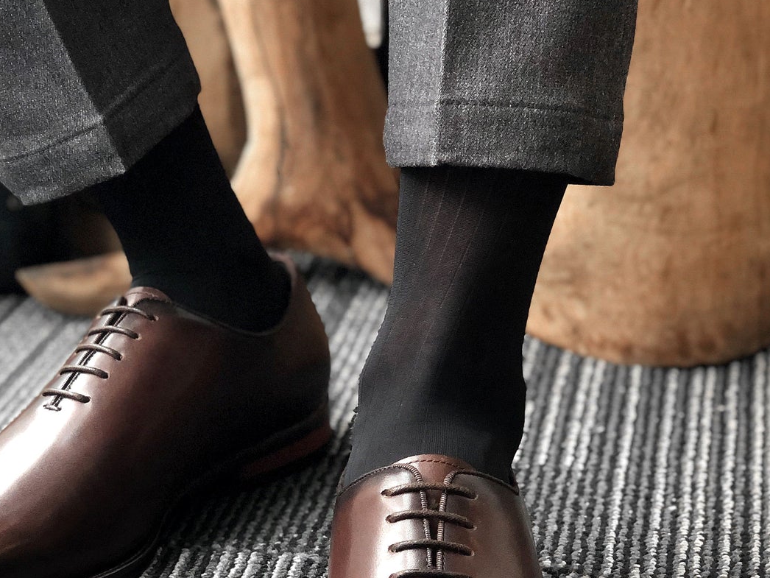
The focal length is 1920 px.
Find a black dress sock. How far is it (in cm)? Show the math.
Location: (456, 318)
Opposite edges: (422, 451), (492, 171)
Span in pixels = sqrt((492 - 422)^2 + (451 - 171)^2) = 289 px
Physical span ≈ 11.6 cm
Distance from the camera = focal length * physical span / span in pixels = 1920 * 11.6 / 289 = 77.1 cm
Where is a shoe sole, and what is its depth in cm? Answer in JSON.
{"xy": [115, 576], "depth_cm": 84.4}
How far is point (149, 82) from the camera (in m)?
0.793
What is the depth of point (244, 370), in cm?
87.8
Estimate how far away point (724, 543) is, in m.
0.879
